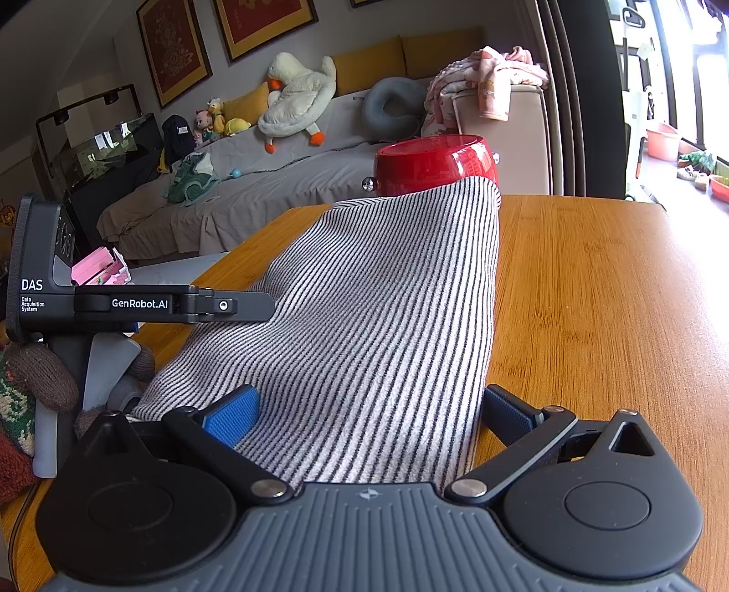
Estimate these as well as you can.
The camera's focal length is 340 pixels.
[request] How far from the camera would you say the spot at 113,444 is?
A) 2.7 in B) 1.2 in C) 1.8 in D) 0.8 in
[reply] A
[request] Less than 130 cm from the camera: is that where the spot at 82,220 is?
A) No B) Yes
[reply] A
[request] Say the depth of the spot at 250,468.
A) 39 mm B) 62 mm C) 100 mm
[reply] B
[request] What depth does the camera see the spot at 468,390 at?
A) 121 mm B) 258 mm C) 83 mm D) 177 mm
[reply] A
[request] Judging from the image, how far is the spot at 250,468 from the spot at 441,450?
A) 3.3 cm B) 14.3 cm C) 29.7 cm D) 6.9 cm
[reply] D
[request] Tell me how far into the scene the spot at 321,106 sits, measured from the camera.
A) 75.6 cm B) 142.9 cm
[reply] B
